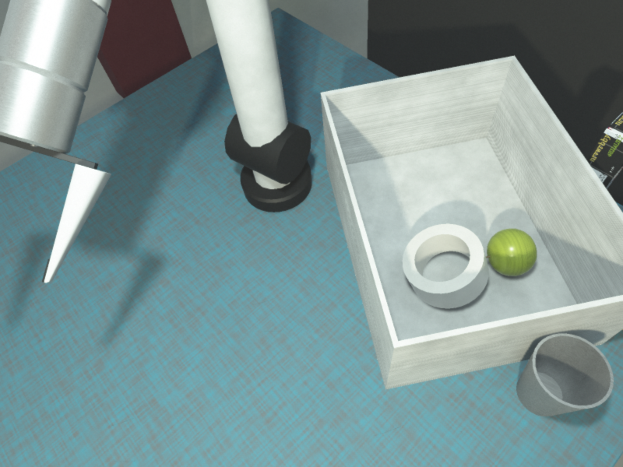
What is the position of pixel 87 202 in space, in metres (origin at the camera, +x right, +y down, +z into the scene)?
(-0.203, -0.028, 0.415)

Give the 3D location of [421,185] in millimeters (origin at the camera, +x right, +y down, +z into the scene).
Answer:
(189, -82, 783)

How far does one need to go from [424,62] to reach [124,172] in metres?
0.907

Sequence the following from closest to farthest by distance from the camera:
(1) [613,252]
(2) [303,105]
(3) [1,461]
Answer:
(1) [613,252] < (3) [1,461] < (2) [303,105]

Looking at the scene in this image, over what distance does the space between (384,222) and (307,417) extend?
12.74 inches

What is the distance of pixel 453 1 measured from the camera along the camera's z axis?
3.690 feet

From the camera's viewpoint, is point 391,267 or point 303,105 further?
point 303,105

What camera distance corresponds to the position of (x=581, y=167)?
1.897ft

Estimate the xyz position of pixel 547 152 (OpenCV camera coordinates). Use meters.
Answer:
(0.334, -0.114, 0.645)

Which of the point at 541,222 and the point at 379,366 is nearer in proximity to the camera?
the point at 379,366

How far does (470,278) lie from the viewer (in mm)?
599

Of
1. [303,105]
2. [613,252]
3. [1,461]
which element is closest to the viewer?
[613,252]

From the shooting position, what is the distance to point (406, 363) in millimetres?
524

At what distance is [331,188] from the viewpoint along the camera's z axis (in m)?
0.800

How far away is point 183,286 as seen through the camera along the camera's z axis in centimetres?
71.9

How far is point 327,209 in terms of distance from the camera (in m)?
0.776

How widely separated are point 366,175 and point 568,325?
1.331 feet

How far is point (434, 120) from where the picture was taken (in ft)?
2.520

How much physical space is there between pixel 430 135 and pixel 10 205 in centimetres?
77.3

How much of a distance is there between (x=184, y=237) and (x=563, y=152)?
58.5cm

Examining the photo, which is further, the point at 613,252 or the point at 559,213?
the point at 559,213

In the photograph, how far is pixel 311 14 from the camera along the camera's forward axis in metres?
2.330

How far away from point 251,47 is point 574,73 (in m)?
0.809
